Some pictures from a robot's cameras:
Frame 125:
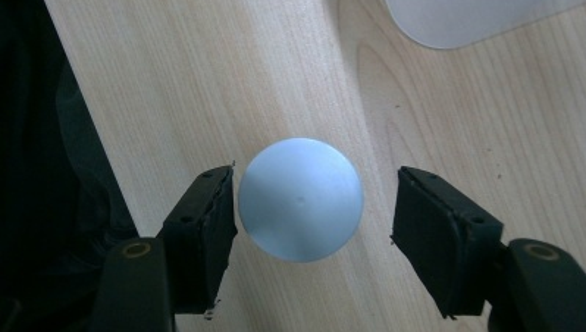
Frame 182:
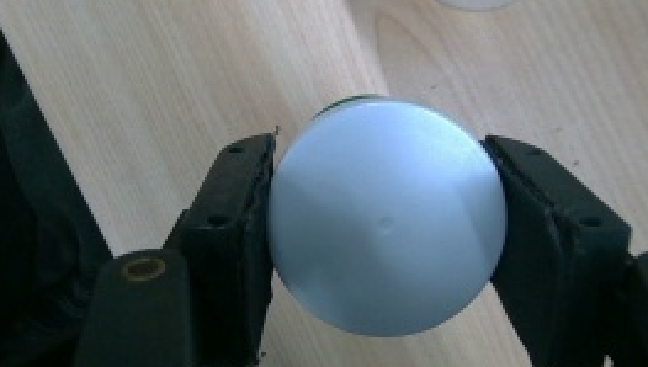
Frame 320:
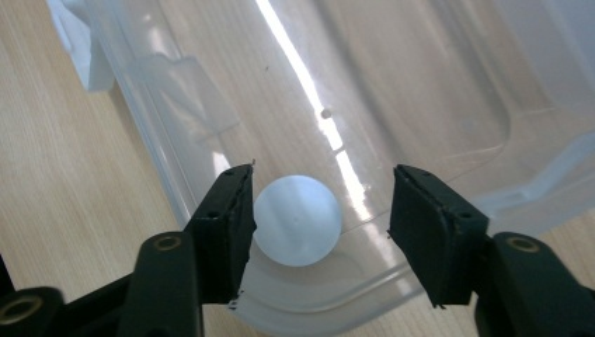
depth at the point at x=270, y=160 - 7.6 inches
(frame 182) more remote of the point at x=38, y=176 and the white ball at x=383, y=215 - the point at x=38, y=176
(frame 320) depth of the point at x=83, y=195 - 7.5 inches
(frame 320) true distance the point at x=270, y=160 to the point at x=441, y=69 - 5.0 inches
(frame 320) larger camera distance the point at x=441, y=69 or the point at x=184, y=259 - the point at x=441, y=69
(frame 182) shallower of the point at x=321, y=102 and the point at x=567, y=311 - the point at x=567, y=311
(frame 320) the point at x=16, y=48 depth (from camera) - 7.9 inches
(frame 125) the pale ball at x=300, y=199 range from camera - 3.9 inches
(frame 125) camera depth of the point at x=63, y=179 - 8.8 inches
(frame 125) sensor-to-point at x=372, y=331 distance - 6.3 inches
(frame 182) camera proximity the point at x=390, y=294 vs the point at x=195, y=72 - the point at x=390, y=294
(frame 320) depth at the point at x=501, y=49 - 7.9 inches
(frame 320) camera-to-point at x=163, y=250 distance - 2.6 inches
